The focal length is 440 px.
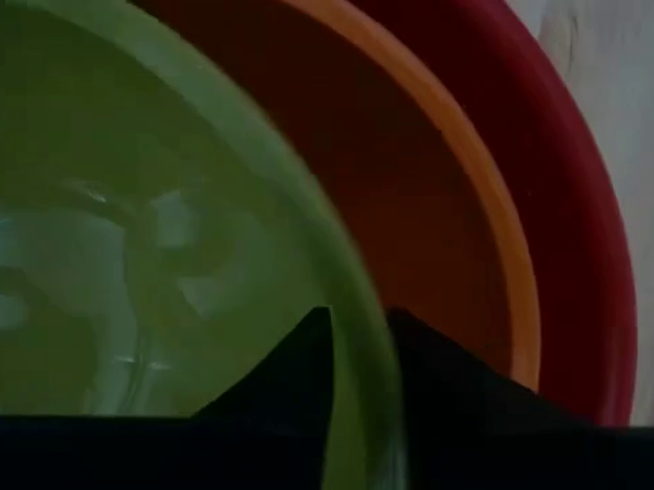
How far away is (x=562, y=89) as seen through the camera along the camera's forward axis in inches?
4.16

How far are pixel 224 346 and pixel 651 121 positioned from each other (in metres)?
0.206

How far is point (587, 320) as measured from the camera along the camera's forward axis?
0.117 metres

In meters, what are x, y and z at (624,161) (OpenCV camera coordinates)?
(0.135, -0.038, 0.204)

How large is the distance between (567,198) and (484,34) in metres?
0.044

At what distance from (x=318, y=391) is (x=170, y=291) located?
9.2 centimetres

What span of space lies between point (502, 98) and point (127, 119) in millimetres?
105

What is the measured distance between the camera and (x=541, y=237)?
120 millimetres

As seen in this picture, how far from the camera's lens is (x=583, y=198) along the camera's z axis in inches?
4.30

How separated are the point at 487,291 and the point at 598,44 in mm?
138

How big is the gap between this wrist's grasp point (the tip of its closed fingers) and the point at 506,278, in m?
0.049

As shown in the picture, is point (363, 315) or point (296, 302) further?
point (296, 302)

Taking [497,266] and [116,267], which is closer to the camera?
[497,266]

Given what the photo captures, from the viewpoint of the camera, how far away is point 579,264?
4.51 inches

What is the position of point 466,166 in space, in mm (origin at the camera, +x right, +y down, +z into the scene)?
(38, -22, 124)

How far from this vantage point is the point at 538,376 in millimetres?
132

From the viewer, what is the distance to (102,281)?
0.154 metres

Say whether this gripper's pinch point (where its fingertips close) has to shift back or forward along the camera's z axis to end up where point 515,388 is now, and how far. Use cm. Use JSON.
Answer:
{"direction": "back", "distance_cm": 4.2}

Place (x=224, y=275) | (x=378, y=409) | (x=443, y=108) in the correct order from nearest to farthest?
1. (x=378, y=409)
2. (x=443, y=108)
3. (x=224, y=275)

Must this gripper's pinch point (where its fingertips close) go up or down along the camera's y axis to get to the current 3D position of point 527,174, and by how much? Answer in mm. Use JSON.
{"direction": "up", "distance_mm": 37}

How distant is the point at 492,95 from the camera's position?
0.111m

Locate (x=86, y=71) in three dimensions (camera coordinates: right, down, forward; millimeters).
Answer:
(-70, -50, 126)

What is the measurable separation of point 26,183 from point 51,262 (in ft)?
0.092

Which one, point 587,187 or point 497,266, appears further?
point 497,266

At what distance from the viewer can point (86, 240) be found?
151 millimetres

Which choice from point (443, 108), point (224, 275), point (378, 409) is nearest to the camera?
point (378, 409)

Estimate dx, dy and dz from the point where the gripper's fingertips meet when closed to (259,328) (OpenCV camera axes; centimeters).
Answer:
(-2.8, 0.7, 3.0)
